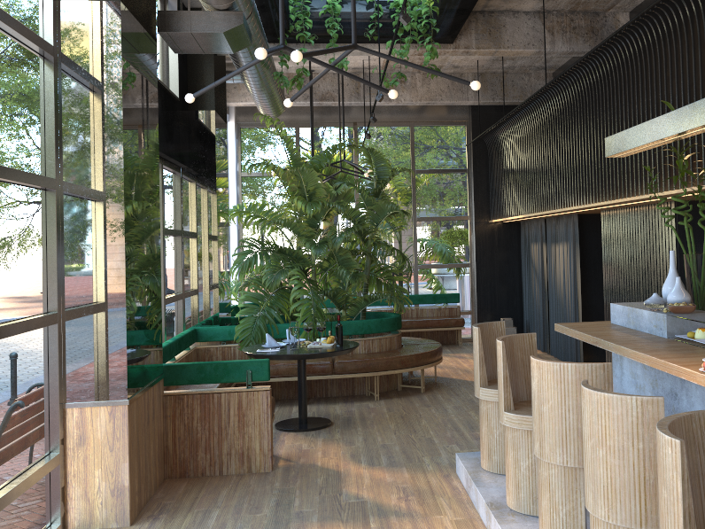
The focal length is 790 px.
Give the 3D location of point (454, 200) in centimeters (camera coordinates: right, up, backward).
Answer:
(176, 110, -1340)

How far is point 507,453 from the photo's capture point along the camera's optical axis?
456 cm

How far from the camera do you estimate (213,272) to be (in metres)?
9.09

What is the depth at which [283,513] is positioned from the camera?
518cm

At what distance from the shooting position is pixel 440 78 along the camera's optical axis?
1247 centimetres

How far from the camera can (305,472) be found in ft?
19.9

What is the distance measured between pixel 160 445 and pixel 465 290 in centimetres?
818

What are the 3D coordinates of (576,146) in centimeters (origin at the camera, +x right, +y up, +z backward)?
(246, 130, -842)

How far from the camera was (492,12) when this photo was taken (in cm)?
911

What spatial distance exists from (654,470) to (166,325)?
610 centimetres

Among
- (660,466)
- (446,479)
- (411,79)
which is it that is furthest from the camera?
(411,79)

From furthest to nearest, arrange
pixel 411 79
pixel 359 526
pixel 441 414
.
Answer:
pixel 411 79
pixel 441 414
pixel 359 526

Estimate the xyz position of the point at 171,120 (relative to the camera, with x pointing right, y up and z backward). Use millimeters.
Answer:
(-1813, 1458, -8086)

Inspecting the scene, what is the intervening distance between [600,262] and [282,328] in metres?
4.26

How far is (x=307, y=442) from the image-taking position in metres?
6.99

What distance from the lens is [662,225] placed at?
24.3 ft

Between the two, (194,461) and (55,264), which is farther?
(194,461)

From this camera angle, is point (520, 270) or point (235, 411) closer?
point (235, 411)

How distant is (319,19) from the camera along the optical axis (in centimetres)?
871

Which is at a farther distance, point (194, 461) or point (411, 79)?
point (411, 79)

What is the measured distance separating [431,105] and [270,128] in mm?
2734

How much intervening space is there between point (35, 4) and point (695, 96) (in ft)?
14.6

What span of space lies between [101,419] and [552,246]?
7565 millimetres
